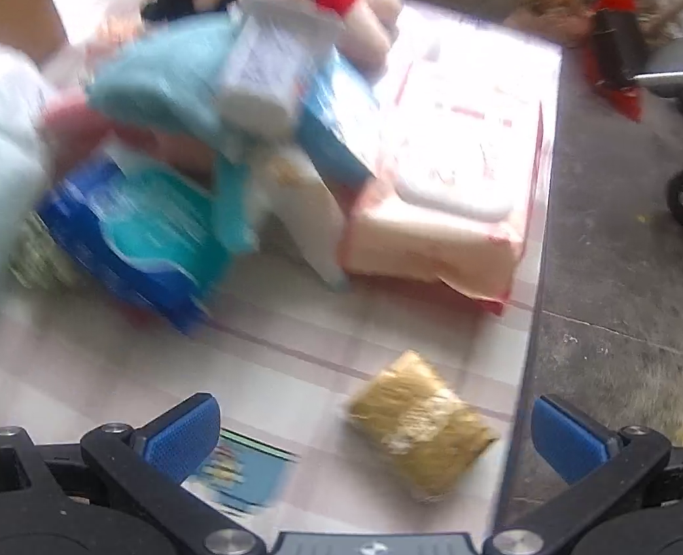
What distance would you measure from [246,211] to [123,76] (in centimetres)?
12.7

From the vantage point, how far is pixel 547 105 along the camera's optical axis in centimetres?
41.7

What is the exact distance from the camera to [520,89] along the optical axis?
349 millimetres

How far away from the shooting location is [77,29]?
18.47 inches

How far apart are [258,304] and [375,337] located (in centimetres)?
7.9

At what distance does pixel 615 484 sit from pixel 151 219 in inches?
11.09

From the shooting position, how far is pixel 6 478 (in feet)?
0.23

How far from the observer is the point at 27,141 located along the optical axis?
1.001ft

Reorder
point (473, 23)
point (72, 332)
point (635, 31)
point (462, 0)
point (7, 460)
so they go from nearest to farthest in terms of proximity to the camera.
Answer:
point (7, 460) → point (72, 332) → point (473, 23) → point (635, 31) → point (462, 0)

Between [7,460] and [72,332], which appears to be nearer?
[7,460]

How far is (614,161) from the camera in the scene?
3.140 ft

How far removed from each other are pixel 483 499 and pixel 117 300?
27.3 cm

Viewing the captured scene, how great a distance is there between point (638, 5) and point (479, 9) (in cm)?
44.5

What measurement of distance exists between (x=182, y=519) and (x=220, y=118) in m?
0.25

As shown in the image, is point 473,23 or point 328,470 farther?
point 473,23

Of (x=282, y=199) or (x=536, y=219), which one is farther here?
(x=536, y=219)

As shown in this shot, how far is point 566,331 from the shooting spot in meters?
0.78

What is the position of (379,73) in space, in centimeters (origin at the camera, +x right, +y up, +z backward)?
(3.2, 18.6, -42.2)

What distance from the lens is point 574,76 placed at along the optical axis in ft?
3.55

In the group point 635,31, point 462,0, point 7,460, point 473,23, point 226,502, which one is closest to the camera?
point 7,460

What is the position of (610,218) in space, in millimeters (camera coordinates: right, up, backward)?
(540, 121, -887)

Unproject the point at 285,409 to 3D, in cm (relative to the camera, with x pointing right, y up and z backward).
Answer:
(-3.4, -8.0, -29.1)

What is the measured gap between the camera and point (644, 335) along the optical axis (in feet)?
2.54
